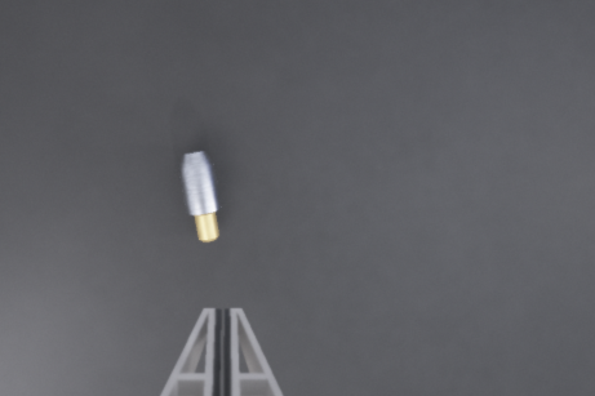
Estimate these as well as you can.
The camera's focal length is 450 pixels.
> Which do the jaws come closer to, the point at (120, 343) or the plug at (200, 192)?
the plug at (200, 192)
